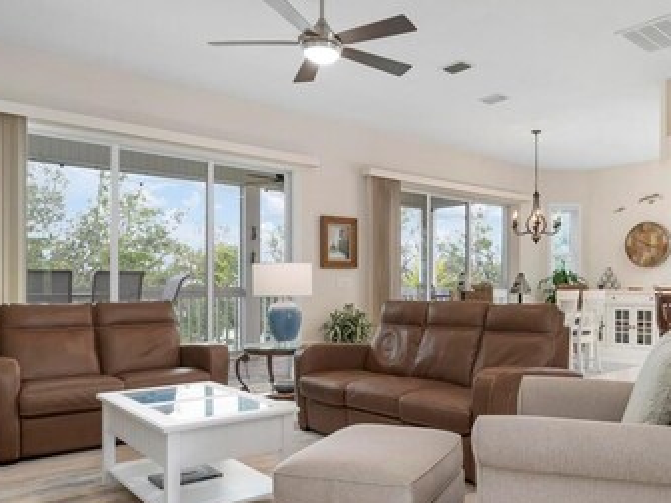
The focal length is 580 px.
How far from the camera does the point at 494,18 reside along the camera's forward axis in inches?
153

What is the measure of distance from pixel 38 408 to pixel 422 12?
11.1ft

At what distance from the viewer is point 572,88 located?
5.13 meters

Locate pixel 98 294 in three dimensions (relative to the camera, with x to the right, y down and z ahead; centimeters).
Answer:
(-193, 38, 542)

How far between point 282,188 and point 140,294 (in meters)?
1.78

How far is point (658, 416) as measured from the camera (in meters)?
1.55

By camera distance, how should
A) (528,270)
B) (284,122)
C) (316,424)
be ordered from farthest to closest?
(528,270) → (284,122) → (316,424)

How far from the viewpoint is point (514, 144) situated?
7.28 meters

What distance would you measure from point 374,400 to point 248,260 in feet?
10.5

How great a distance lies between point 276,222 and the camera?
6.42 metres

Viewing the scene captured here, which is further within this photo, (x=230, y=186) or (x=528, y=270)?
(x=528, y=270)

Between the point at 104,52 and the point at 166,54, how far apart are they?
18.2 inches

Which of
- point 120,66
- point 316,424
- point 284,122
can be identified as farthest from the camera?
point 284,122

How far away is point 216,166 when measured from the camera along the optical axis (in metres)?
6.09

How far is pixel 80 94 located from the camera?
5.29 metres

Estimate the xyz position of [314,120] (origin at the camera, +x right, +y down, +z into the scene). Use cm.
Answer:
(-17, -140, 651)

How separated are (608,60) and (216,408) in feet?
12.8

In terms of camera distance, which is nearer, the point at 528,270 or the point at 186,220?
the point at 186,220

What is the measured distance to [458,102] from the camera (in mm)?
5770

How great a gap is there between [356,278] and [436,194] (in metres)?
1.84

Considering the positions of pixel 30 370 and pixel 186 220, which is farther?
pixel 186 220

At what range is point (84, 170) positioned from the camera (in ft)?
18.0

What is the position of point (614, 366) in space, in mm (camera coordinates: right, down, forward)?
(3515, 1449, 6727)
